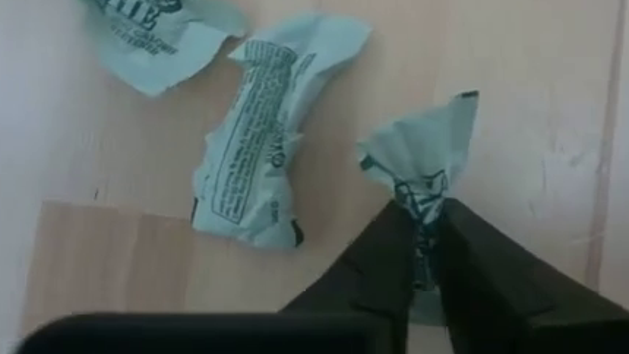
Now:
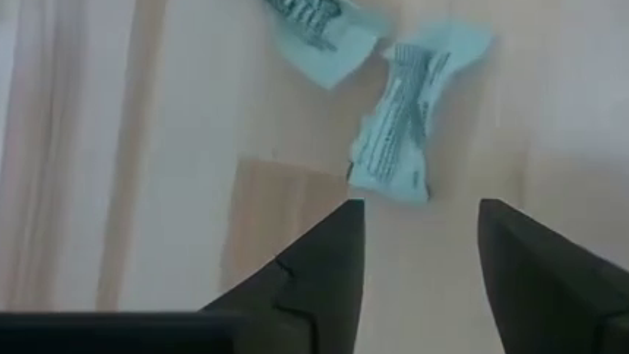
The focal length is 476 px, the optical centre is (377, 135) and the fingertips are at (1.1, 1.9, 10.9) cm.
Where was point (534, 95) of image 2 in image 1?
[427, 102]
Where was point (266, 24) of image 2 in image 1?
[80, 19]
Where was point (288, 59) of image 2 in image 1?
[106, 65]
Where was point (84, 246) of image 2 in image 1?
out of view
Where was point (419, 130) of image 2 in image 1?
[276, 149]
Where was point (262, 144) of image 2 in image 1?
[77, 183]
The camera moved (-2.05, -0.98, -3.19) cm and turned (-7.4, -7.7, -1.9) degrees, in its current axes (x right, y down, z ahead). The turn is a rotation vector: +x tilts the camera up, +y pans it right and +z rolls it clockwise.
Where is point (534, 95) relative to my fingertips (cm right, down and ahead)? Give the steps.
Same point in image 1: (427, 102)
Lens distortion: small
Corrected for the turn = (427, 102) rotated by (7.4, 7.7, 1.9) degrees = (497, 41)
Parallax in y = 41 − 95 = -54 px
Pixels from centre = 41 − 135 = -94 px
Depth = (focal length × move down − pixels from centre × move ahead) / parallax = (476 × (-0.98) − (-94) × (-3.19)) / (-54) = (-466.48 − 299.86) / (-54) = -766.34 / (-54) = 14.2 cm
Right of the camera = (x − centre x) × depth / focal length = (534 − 377) × 14.2 / 476 = 4.7 cm
Down from the camera = (y − centre y) × depth / focal length = (95 − 135) × 14.2 / 476 = -1.2 cm
From the fingertips = (right, down, depth) − fingertips = (4.7, -1.2, 14.2) − (1.1, 1.9, 10.9) = (3.6, -3.1, 3.3) cm
Between the fingers? no
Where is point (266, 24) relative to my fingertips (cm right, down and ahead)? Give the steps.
Same point in image 1: (80, 19)
Lens distortion: small
Corrected for the turn = (80, 19) rotated by (7.4, 7.7, 1.9) degrees = (157, -46)
Parallax in x = 157 − 266 = -109 px
Pixels from centre = 157 − 377 = -220 px
Depth = (focal length × move right − pixels from centre × move ahead) / parallax = (476 × (-2.05) − (-220) × (-3.19)) / (-109) = (-975.8 − 701.8) / (-109) = -1677.6 / (-109) = 15.4 cm
Right of the camera = (x − centre x) × depth / focal length = (266 − 377) × 15.4 / 476 = -3.6 cm
Down from the camera = (y − centre y) × depth / focal length = (24 − 135) × 15.4 / 476 = -3.6 cm
From the fingertips = (right, down, depth) − fingertips = (-3.6, -3.6, 15.4) − (1.1, 1.9, 10.9) = (-4.7, -5.5, 4.5) cm
Between the fingers? no
